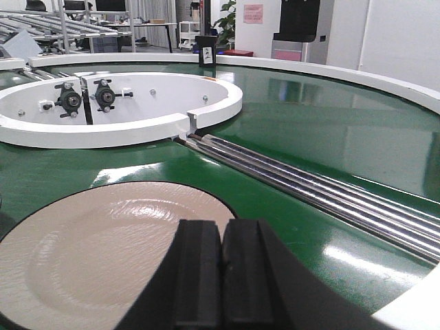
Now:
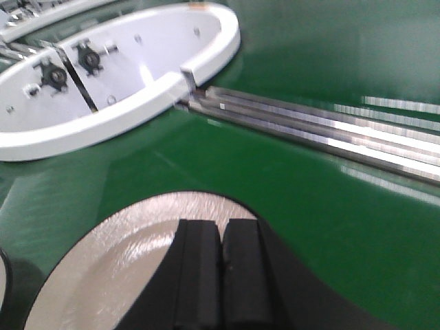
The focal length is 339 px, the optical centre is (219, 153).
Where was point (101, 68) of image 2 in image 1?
[112, 107]
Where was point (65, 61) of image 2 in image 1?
[83, 92]
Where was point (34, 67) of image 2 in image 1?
[56, 86]
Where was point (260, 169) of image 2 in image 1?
[235, 194]
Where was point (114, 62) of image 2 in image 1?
[125, 106]
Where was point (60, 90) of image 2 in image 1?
[69, 114]
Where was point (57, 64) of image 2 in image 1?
[76, 91]
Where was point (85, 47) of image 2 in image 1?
[106, 85]
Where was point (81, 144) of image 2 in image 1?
[82, 146]
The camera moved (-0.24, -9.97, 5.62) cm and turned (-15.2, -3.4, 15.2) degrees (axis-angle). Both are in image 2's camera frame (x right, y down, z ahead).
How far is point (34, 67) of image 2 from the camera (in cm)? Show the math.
In image 1: (56, 86)
Lens distortion: small
Without the rotation = (56, 86) rotated by (15.2, 3.4, -15.2) degrees = (45, 36)
Shift in y = 36 - 67 = -31 px
Pixels from centre = 36 - 153 = -117 px
Depth = (focal length * move down - pixels from centre * move ahead) / shift = (339 * (-9.97) - (-117) * 5.62) / (-31) = (-3379.83 - (-657.54)) / (-31) = -2722.29 / (-31) = 87.8 cm
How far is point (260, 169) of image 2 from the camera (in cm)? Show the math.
In image 1: (235, 194)
Lens distortion: small
Without the rotation = (235, 194) rotated by (15.2, 3.4, -15.2) degrees = (254, 96)
Shift in y = 96 - 169 = -73 px
Pixels from centre = 96 - 153 = -57 px
Depth = (focal length * move down - pixels from centre * move ahead) / shift = (339 * (-9.97) - (-57) * 5.62) / (-73) = (-3379.83 - (-320.34)) / (-73) = -3059.49 / (-73) = 41.9 cm
